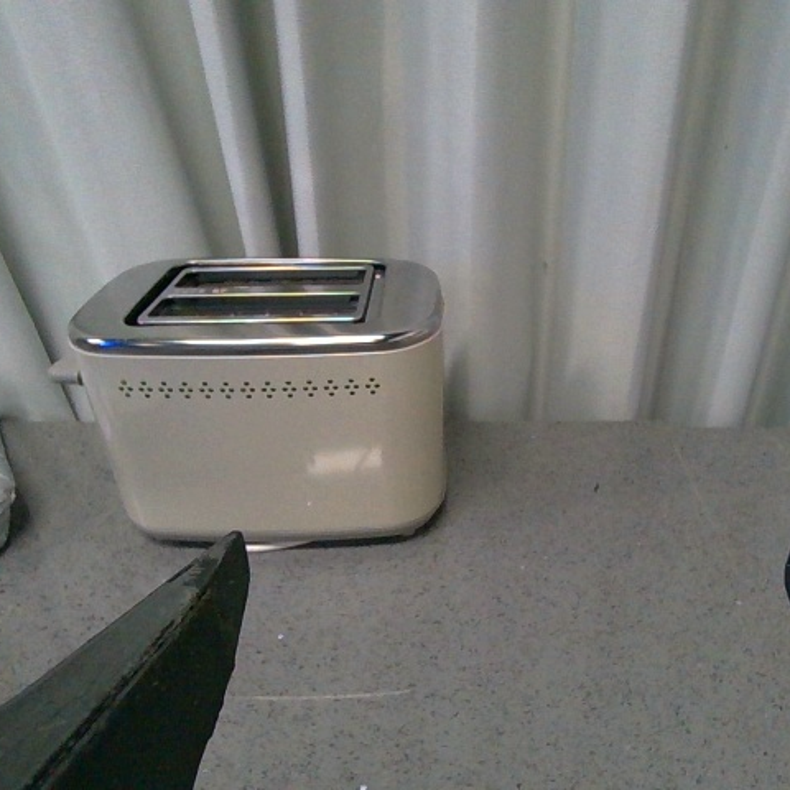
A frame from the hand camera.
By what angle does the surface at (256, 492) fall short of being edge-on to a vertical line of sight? 3°
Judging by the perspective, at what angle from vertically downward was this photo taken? 61°
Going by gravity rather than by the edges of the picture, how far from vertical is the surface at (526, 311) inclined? 1°
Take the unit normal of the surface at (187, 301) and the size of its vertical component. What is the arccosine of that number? 2°
